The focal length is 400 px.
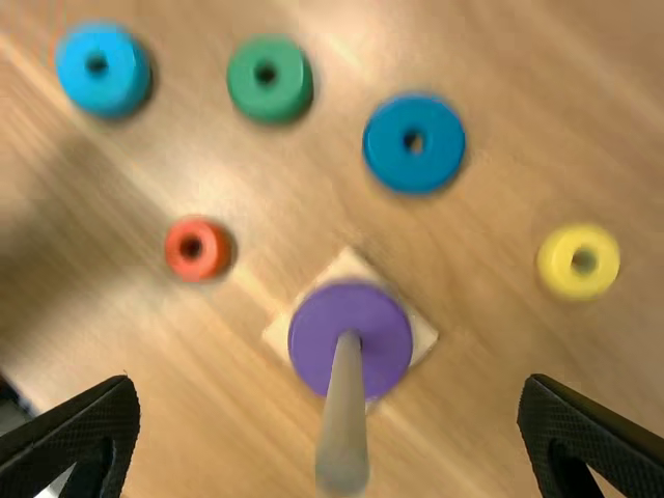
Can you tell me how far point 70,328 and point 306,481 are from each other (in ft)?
0.68

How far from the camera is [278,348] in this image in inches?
11.03

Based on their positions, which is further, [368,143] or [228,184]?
[228,184]

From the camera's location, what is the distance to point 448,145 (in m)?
0.26

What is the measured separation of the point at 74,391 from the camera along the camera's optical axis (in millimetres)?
297

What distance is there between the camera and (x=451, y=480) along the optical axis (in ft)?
0.92

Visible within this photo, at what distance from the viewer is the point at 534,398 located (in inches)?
3.44

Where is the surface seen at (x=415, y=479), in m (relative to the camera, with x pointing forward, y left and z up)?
(0.283, -0.064, -0.162)

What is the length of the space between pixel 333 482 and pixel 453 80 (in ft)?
0.86

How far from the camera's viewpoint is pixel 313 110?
28.3 cm

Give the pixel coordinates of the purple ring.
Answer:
(351, 322)

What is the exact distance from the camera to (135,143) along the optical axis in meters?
0.29

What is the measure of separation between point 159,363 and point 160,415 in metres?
0.04

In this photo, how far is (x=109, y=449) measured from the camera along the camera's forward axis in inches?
3.33

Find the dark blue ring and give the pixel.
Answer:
(441, 144)

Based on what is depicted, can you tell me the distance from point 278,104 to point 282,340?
0.16 meters

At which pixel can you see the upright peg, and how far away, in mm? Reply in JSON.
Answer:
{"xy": [344, 415], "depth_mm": 137}

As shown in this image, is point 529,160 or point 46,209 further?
point 46,209

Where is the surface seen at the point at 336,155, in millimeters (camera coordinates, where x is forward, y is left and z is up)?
(283, -8, 67)
